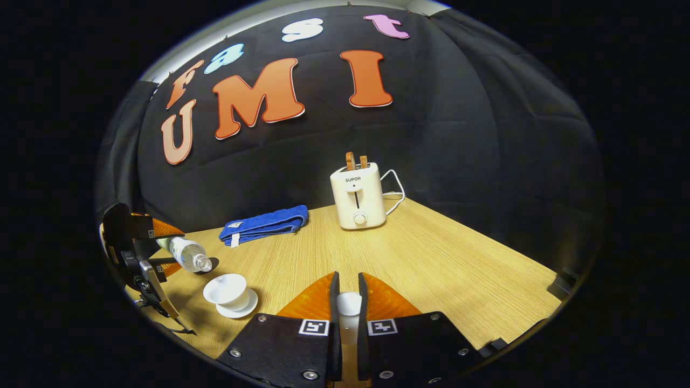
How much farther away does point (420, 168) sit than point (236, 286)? 482 mm
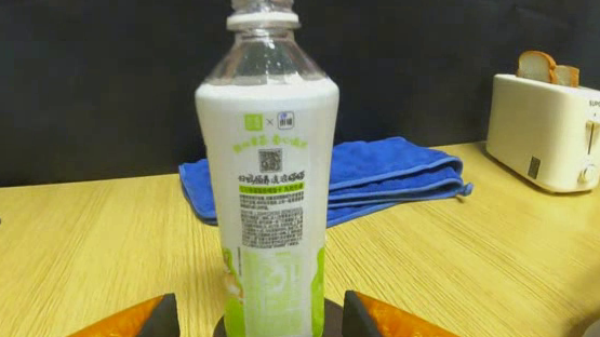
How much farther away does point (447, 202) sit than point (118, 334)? 267 mm
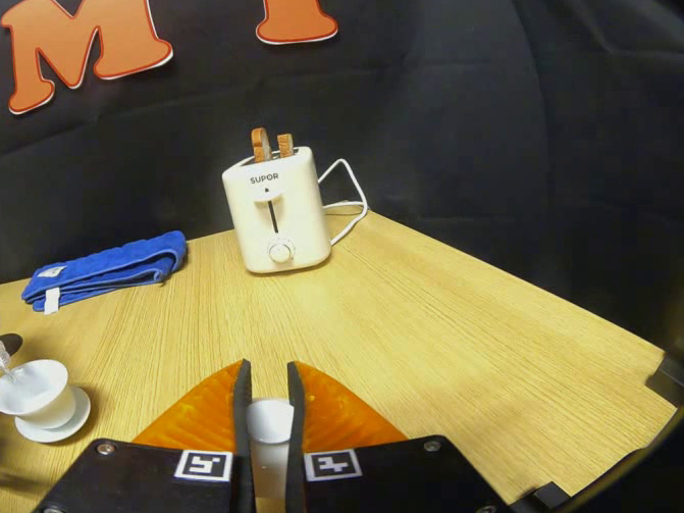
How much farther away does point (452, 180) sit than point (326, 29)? 152 mm
